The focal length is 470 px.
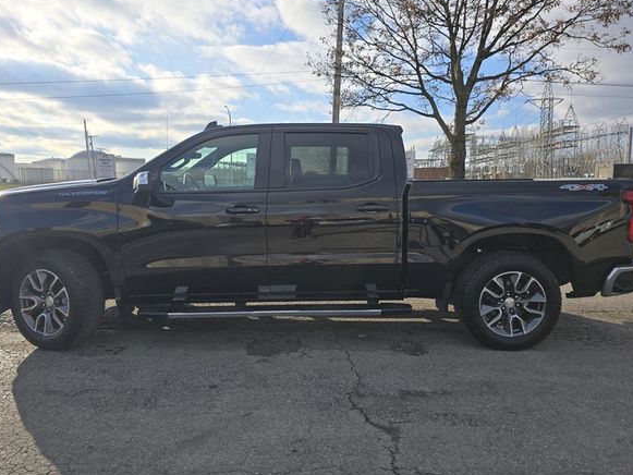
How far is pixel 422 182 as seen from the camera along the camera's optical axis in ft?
14.3

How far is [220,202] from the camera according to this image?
4.21 metres

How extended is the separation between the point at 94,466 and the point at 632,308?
6073 mm

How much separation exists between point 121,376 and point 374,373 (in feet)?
6.74

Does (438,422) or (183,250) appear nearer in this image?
(438,422)

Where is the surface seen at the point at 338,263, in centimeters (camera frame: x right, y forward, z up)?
(20, 428, -23)

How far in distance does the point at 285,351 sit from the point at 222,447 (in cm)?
158

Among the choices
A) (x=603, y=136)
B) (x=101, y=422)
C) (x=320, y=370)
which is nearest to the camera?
(x=101, y=422)

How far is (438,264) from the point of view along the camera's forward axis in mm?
4351

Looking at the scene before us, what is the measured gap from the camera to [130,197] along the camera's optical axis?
421cm

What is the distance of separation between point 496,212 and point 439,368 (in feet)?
4.82

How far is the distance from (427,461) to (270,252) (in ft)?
7.18

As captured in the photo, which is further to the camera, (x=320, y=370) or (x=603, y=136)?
(x=603, y=136)

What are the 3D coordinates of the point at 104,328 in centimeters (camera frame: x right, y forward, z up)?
(-227, 500, -97)

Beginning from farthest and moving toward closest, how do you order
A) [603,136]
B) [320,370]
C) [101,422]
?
[603,136]
[320,370]
[101,422]

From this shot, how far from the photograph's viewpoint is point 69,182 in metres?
4.83

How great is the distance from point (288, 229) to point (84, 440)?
7.29ft

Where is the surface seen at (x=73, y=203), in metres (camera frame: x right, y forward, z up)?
(-2.20, 4.22, 0.31)

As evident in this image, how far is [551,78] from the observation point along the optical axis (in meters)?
11.0

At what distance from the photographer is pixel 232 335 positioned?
481 cm

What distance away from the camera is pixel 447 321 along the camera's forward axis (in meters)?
5.29

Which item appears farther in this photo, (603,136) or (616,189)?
(603,136)

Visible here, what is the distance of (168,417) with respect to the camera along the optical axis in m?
3.15
